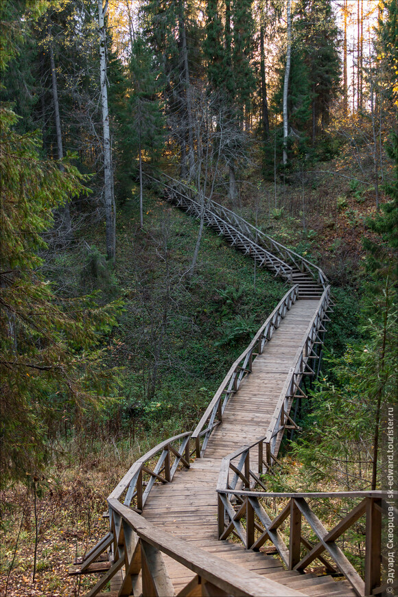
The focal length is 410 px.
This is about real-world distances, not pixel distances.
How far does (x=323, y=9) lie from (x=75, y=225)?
87.2 feet

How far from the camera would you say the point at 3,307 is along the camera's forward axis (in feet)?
17.6

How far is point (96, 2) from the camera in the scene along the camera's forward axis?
1972 centimetres

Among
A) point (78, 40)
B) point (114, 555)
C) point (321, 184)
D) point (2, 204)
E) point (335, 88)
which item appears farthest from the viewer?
point (335, 88)

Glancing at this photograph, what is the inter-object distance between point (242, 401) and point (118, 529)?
6.96m

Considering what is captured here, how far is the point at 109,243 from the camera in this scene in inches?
798

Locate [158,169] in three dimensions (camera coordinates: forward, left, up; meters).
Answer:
(27.98, 2.82, 8.93)

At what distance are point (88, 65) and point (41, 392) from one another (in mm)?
18136

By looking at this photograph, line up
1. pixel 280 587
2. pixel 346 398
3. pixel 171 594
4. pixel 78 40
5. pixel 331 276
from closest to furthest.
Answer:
pixel 280 587 → pixel 171 594 → pixel 346 398 → pixel 78 40 → pixel 331 276

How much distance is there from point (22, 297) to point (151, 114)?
73.5ft

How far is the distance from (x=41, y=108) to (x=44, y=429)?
23.0 m

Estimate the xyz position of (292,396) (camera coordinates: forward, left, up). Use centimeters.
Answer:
(1077, -249, -262)

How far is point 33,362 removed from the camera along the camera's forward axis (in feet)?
19.0

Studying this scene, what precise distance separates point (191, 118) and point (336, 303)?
46.8 ft

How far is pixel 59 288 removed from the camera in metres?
14.7

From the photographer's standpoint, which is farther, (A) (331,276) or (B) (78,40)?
(A) (331,276)

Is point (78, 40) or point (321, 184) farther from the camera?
point (321, 184)

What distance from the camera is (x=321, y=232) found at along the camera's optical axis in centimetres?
2342

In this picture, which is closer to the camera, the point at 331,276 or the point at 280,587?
the point at 280,587

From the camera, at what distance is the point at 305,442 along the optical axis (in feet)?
19.9

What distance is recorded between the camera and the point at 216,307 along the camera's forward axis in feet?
63.8

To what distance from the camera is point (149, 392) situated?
14.2 metres

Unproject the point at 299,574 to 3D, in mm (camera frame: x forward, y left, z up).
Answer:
(3459, -858, -2351)
